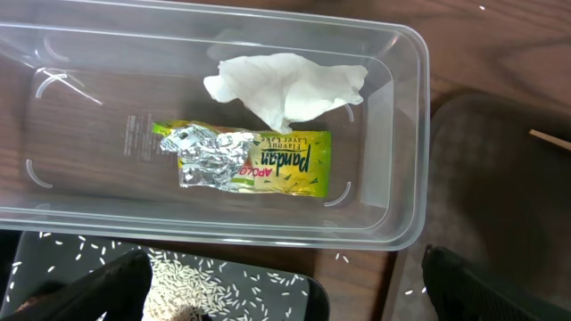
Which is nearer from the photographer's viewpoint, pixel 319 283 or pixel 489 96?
pixel 319 283

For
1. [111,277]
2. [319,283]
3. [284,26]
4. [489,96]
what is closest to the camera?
[111,277]

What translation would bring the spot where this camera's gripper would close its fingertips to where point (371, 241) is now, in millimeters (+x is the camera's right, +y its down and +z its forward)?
(48, 12, 69)

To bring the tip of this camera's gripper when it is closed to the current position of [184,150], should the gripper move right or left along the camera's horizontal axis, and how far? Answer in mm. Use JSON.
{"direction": "left", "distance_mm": 77}

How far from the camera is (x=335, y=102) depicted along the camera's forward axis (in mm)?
208

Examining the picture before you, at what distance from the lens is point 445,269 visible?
8.3 centimetres

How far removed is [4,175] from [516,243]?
1.504 feet

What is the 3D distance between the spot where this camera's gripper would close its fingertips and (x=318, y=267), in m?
0.17

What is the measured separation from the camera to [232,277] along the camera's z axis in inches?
9.75

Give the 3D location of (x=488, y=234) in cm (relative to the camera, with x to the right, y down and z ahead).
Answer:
(18.2, 6.6, 26.1)

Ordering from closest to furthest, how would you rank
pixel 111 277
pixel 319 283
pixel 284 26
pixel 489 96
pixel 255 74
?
1. pixel 111 277
2. pixel 284 26
3. pixel 255 74
4. pixel 319 283
5. pixel 489 96

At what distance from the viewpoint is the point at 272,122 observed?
21.5cm

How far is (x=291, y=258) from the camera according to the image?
25.4cm

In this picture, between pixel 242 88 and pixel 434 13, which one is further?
pixel 434 13

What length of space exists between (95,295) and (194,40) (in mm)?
173

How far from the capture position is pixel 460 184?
26.3 cm

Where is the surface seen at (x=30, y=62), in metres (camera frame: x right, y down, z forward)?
(-0.220, -0.084, 0.245)

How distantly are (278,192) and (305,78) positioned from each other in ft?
0.31

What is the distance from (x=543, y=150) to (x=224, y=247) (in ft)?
1.01

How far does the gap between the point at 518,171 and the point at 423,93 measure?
176 millimetres

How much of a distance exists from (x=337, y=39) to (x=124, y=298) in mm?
171

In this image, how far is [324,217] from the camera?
0.26 metres

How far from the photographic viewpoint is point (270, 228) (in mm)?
176

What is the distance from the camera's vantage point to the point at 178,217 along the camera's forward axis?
0.22m

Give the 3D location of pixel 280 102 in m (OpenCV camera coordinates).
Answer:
(-0.005, -0.042, 0.208)

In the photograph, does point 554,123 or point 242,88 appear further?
point 554,123

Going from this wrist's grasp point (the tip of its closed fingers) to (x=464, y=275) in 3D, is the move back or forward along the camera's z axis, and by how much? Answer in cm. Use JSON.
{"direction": "back", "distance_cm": 2.1}
